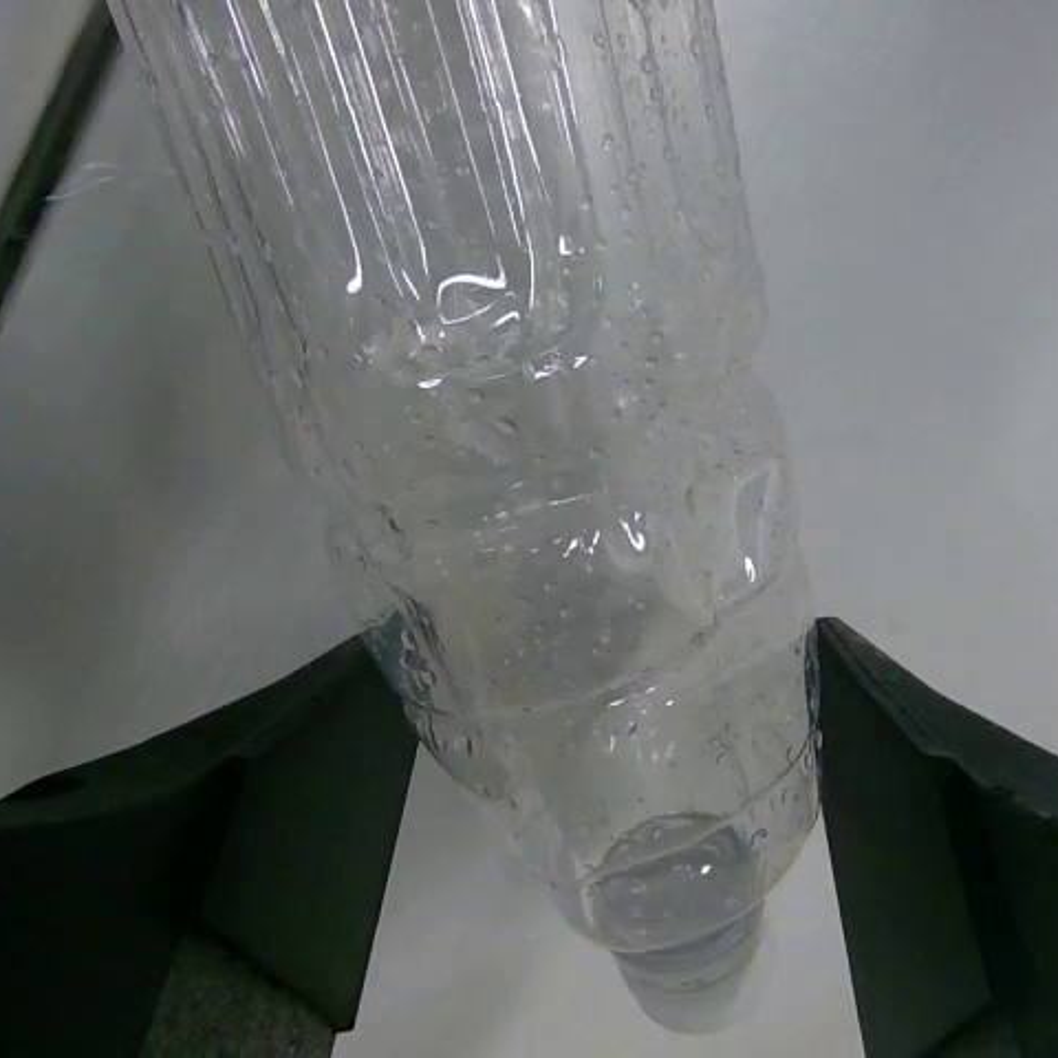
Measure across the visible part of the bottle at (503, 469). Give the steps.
Physical size: about 9.1 cm
Endpoints: (331, 537), (751, 371)
Size in the image = sqrt((751 - 331)^2 + (537 - 371)^2) = 452 px
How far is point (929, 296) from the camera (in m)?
0.19
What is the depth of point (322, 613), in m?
0.17
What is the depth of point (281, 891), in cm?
8.9
